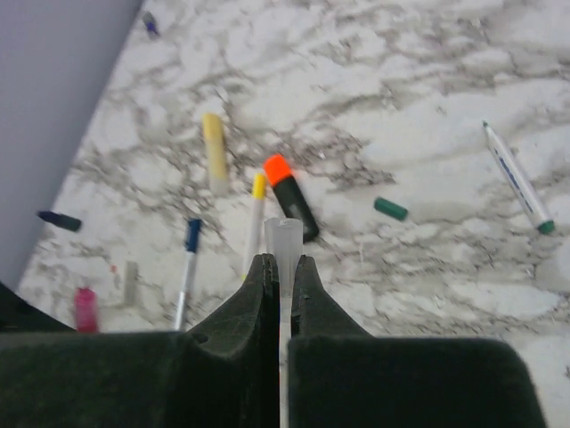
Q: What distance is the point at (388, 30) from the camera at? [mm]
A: 431 mm
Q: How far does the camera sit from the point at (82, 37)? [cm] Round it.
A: 70 cm
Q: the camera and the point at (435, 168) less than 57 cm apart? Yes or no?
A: Yes
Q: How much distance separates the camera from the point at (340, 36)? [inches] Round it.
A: 18 in
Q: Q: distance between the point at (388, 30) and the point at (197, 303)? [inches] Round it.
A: 15 in
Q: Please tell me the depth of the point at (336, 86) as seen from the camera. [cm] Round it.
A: 44 cm
